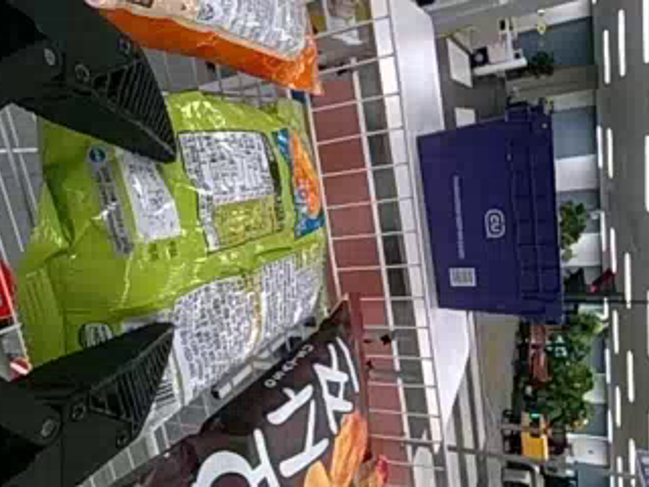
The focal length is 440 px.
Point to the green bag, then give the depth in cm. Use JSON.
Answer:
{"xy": [147, 222], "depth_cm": 17.5}

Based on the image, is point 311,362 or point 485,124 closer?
point 311,362

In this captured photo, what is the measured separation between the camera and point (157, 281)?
0.180 metres

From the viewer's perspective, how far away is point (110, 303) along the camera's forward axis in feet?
0.553

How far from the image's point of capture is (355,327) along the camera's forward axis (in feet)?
1.124

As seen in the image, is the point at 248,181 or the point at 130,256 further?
the point at 248,181

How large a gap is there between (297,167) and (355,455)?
0.682 ft

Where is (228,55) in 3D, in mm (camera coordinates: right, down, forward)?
(-53, -104, 243)

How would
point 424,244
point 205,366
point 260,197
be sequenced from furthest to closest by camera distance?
point 424,244 → point 260,197 → point 205,366

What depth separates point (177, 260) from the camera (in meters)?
0.193

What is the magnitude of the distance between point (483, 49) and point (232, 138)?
938.6cm

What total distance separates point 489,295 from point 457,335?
0.337 m

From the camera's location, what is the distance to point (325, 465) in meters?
0.273

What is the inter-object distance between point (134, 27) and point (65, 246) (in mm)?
95

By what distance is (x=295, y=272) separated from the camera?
11.93 inches

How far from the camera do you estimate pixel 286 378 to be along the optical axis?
268 mm

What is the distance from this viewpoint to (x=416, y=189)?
3.762 feet

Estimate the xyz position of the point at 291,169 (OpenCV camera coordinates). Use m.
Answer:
(-0.022, -0.049, 0.290)
